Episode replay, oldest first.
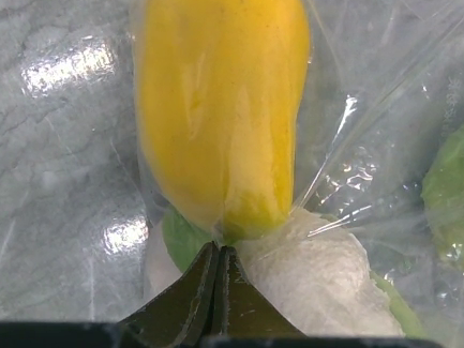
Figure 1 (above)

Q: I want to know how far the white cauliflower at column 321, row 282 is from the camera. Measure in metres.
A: approx. 0.152 meters
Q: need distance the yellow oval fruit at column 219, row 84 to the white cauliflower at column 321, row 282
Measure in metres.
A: approx. 0.079 meters
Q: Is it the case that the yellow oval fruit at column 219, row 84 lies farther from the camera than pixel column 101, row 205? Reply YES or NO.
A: NO
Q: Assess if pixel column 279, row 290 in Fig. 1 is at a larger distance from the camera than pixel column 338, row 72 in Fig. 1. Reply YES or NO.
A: NO
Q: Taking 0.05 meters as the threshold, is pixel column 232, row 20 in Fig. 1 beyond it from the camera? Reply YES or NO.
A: YES
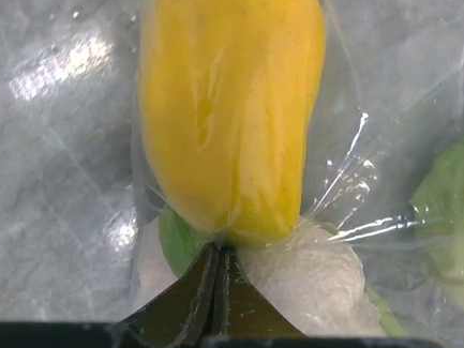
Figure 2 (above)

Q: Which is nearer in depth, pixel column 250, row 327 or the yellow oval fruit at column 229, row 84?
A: pixel column 250, row 327
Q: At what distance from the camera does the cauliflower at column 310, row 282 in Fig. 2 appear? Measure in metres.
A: approx. 0.150 meters
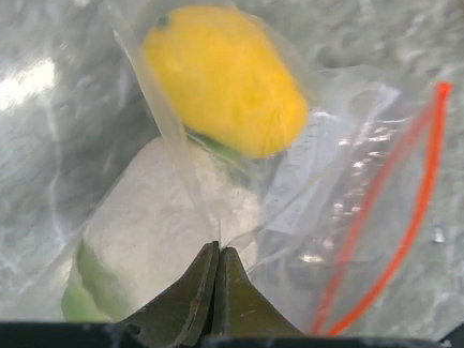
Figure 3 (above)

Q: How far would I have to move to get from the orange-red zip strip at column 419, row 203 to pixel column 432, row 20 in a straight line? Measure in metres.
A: approx. 0.156 meters
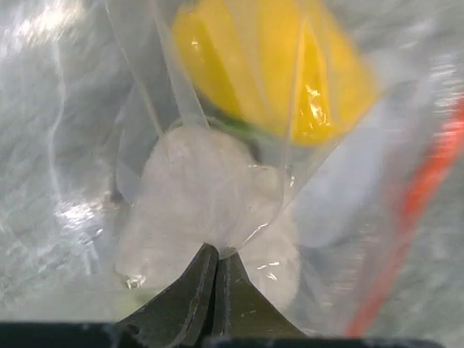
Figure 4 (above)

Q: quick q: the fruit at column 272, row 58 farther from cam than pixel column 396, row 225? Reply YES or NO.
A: NO
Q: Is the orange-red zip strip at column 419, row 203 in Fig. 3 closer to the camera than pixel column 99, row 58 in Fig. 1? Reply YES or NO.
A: NO
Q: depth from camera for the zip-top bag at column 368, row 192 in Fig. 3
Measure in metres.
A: approx. 0.357 meters
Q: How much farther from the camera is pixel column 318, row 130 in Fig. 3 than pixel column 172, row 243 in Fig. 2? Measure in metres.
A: 0.152 meters
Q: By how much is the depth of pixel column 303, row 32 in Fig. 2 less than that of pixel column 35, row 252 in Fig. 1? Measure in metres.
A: 0.066 meters
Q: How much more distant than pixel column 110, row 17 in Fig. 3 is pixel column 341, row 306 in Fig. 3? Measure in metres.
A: approx. 0.107 meters
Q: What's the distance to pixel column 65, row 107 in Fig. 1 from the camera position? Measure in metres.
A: approx. 0.195 meters
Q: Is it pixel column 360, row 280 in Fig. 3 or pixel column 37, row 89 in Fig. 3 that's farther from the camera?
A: pixel column 360, row 280 in Fig. 3
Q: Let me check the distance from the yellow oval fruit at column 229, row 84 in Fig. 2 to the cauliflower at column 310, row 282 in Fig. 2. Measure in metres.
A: approx. 0.075 meters
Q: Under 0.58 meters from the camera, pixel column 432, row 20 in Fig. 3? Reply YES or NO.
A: YES
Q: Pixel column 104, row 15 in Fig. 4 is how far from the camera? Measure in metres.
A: approx. 0.214 meters
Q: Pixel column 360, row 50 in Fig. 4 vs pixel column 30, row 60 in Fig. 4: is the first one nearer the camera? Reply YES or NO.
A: NO
